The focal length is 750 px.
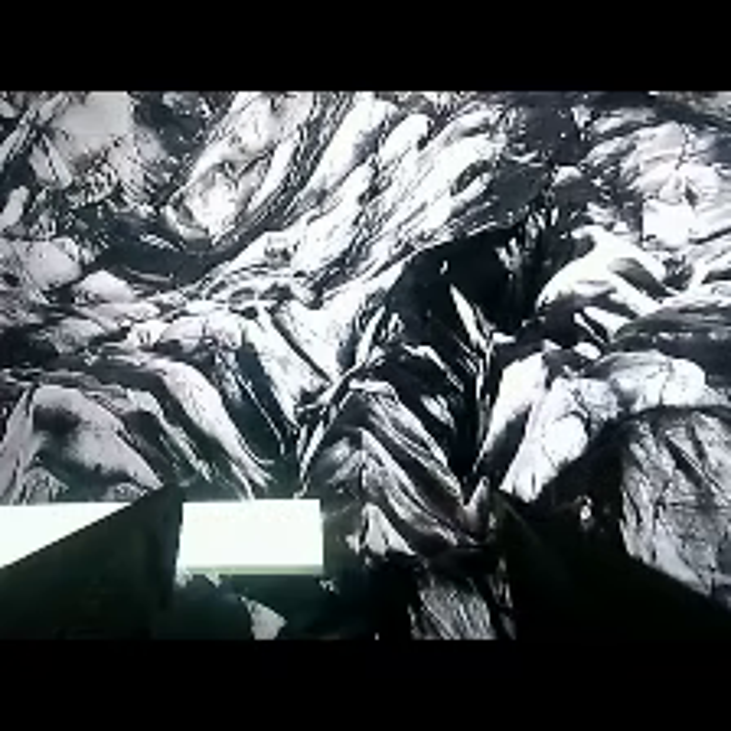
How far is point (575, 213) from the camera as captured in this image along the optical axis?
1.136ft

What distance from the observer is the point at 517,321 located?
35.2 cm

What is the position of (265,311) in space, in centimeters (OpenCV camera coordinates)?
(-2.7, -4.8, 37.8)

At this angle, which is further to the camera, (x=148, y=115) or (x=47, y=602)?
(x=148, y=115)

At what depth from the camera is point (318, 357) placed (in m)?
0.37

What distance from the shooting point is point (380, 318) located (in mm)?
366

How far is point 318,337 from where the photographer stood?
0.37 meters

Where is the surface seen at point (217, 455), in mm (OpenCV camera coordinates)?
(-52, 25, 383)

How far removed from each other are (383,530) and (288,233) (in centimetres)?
15.5

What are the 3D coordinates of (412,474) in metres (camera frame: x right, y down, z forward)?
(0.045, 0.034, 0.364)

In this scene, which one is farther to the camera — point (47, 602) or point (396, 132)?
point (396, 132)

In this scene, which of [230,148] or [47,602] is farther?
[230,148]

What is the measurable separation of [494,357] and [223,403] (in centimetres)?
13.6

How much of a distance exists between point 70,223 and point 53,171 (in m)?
0.03

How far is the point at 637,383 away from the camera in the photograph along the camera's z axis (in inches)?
13.43

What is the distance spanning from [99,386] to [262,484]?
0.10 m

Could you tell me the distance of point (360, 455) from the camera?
0.37 meters

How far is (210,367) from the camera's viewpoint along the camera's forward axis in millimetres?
383

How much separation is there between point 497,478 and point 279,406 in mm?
112

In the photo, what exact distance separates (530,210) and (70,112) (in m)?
0.24

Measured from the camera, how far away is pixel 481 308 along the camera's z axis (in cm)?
35.6
